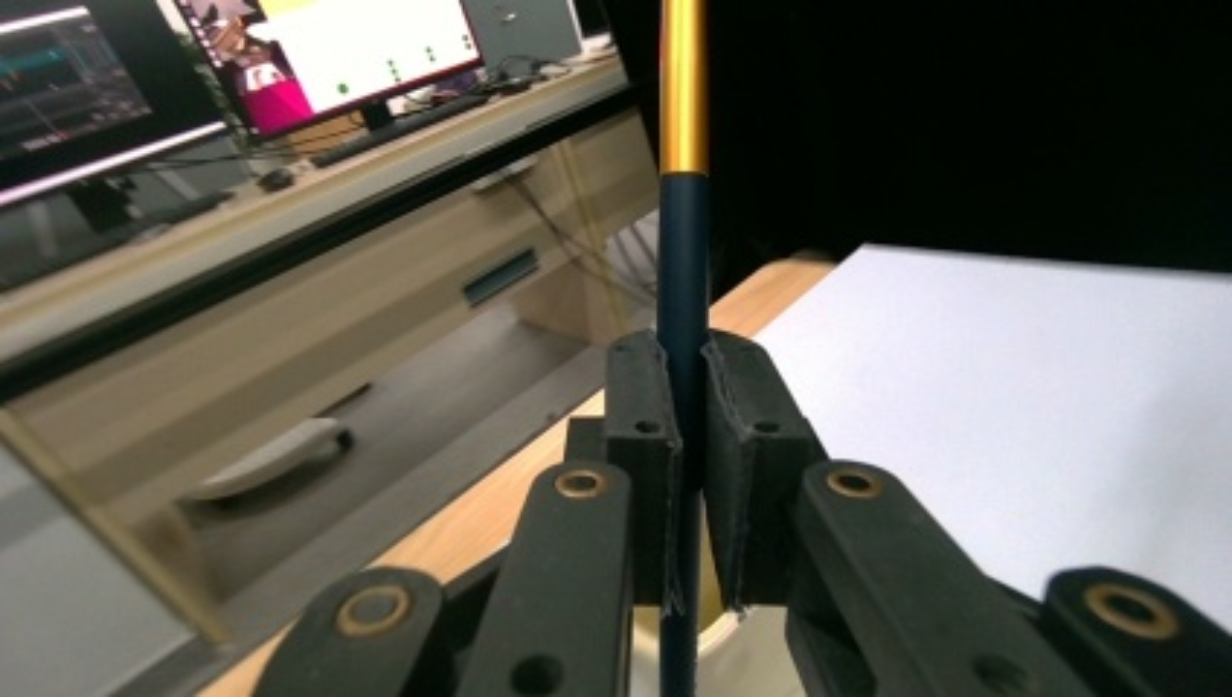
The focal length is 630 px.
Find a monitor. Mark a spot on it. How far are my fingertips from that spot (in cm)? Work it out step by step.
Where the fingertips would meet: at (670, 390), depth: about 11.4 cm
Monitor: at (315, 59), depth: about 145.3 cm
Forward = object depth - fingertip depth = 145.3 - 11.4 = 133.9 cm
Right of the fingertips: about -71.1 cm
Down from the fingertips: about -68.0 cm
Distance = sqrt(forward^2 + right^2 + down^2) = sqrt(133.9^2 + (-71.1)^2 + (-68.0)^2) = 166.2 cm
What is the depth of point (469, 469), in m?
1.554
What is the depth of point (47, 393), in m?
1.026
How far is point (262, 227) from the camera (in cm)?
108.2
